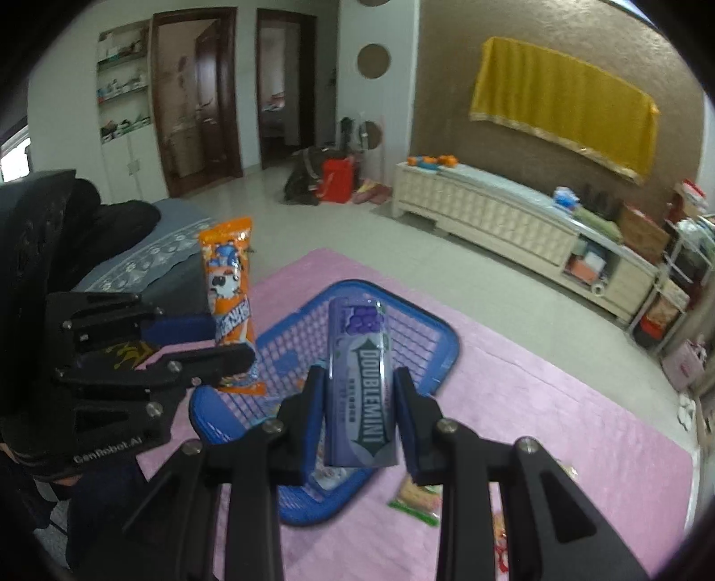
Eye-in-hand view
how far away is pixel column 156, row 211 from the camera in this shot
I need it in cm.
About 70.3 cm.

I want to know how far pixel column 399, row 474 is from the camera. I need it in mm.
About 275 mm.

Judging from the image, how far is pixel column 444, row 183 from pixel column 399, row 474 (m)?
About 1.475 m.

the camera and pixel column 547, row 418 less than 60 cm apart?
Yes.

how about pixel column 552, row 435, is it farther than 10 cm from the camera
Yes.

